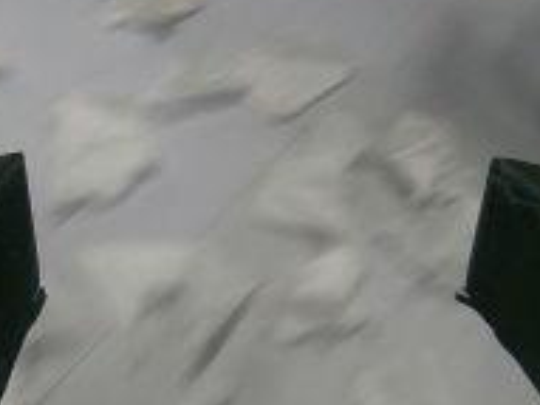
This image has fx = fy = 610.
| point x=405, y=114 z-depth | 267 mm |
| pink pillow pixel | Pink pillow not visible |
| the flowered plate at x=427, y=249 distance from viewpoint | Not in the image |
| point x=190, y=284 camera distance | 199 mm |
